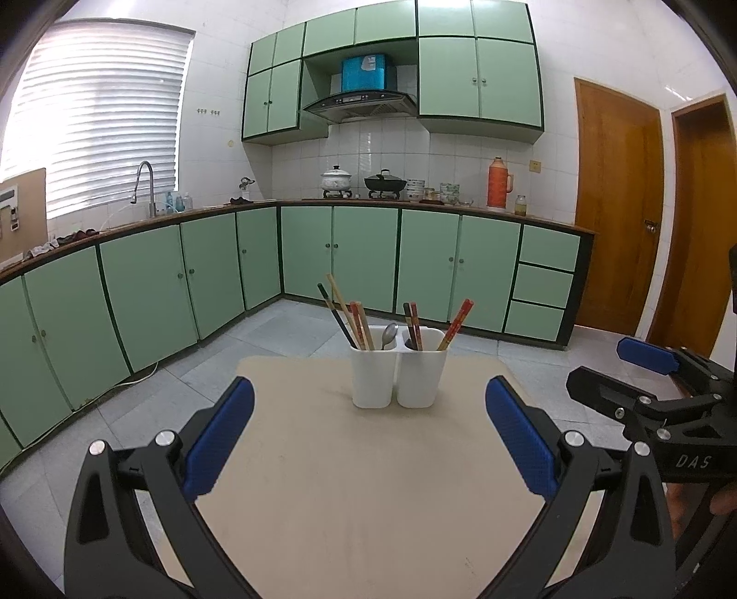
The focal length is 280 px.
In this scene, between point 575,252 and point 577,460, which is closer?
point 577,460

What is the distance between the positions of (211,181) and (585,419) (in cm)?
284.5

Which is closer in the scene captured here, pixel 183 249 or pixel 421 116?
pixel 183 249

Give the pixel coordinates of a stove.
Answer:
(384, 195)

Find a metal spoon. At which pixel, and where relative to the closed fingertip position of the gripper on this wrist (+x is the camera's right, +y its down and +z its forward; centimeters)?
(389, 335), offset (3.0, 1.7, 31.3)

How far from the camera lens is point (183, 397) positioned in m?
1.042

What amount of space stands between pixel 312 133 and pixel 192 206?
111.5 cm

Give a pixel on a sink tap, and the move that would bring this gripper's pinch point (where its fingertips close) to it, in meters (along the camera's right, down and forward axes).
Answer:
(151,192), offset (-1.349, -0.713, 1.127)

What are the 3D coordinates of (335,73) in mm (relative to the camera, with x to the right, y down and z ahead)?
(-312, -2011, 1882)

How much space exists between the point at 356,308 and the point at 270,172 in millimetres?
2625

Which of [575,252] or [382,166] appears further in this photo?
[382,166]

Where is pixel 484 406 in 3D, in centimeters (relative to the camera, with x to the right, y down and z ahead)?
(19.8, 18.1, 44.4)

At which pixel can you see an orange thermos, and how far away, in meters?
(500, 184), 1.458 meters

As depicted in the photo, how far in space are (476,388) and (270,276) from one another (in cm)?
183.7

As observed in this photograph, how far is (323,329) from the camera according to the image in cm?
175.6

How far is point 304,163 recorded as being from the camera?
2316mm

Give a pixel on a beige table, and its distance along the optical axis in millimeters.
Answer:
[350,484], 307 millimeters

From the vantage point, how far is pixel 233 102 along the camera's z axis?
1742 millimetres

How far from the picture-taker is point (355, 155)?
2.129 metres

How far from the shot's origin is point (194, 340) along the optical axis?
54.52 inches

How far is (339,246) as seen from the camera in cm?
186.7

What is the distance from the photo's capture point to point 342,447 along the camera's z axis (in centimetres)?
36.5
